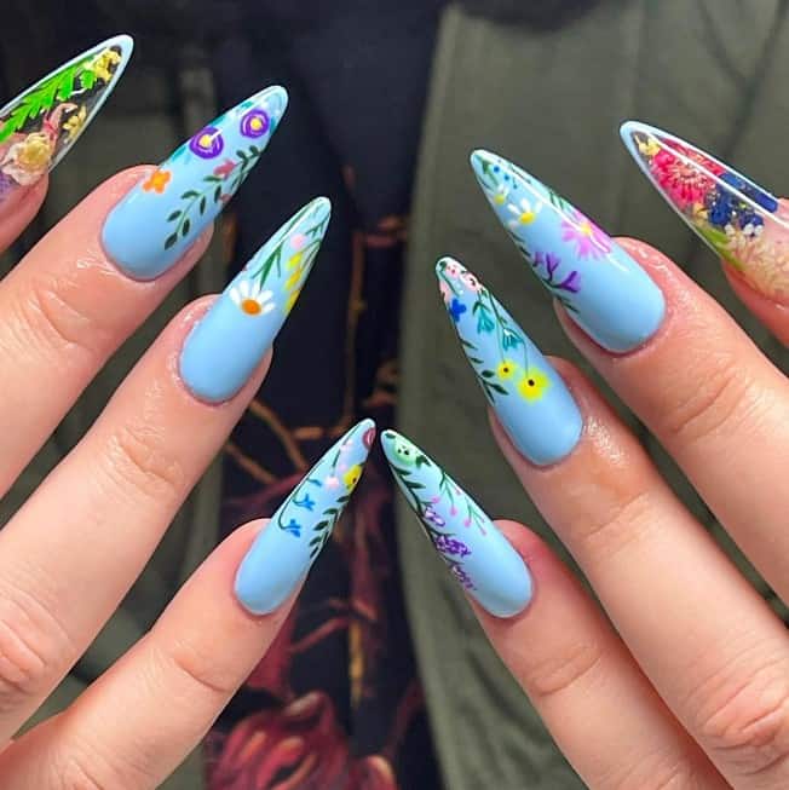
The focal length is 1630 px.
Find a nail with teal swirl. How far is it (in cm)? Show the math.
Position in the image: (511, 369)
Opposite edges: (441, 260), (564, 456)
Apparent span = √((564 − 441)² + (456 − 260)²) = 231 px
Actual span ≈ 2.9 cm
Depth = focal length × actual span / apparent span = 1630 × 2.9 / 231 = 20.5 cm
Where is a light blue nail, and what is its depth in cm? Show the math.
Position in the image: (252, 309)
Opposite edges: (194, 393), (327, 200)
Apparent span = √((327 − 194)² + (393 − 200)²) = 234 px
Actual span ≈ 2.9 cm
Depth = focal length × actual span / apparent span = 1630 × 2.9 / 234 = 20.2 cm
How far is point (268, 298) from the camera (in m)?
0.202
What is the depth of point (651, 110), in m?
0.226
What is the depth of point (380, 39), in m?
0.237
